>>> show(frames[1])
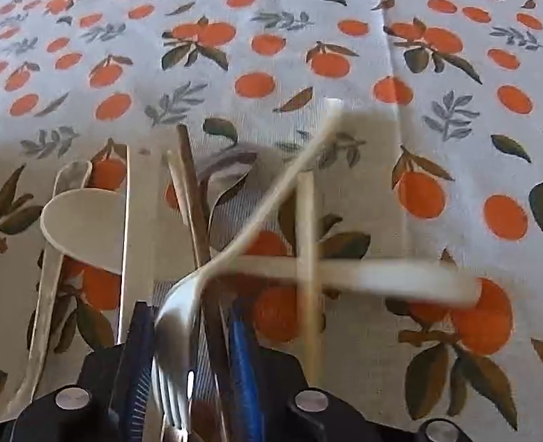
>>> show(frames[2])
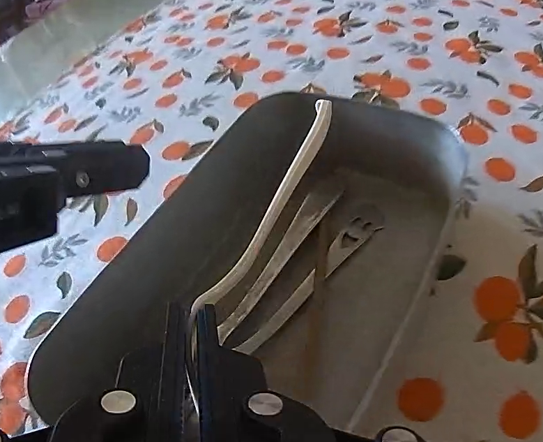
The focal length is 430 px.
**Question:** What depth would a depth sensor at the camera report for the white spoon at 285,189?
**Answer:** Approx. 19.2 cm.

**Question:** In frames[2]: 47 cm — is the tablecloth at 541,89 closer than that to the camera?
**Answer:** Yes.

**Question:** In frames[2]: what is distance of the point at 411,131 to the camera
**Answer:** Approx. 21.2 cm.

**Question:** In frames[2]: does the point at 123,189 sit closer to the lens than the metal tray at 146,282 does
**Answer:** Yes.

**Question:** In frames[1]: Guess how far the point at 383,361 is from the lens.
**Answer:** Approx. 13.0 cm.

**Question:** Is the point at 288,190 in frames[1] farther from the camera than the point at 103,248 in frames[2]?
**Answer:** No.

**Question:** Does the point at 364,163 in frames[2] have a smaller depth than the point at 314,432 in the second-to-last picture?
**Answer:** No.

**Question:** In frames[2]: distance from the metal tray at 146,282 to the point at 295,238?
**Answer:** Approx. 8.0 cm.

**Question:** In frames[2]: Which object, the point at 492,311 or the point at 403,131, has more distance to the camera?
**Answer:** The point at 403,131.

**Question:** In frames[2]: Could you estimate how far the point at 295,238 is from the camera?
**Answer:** Approx. 22.5 cm.

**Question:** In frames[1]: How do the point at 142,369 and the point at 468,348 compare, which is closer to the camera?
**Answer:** The point at 142,369.

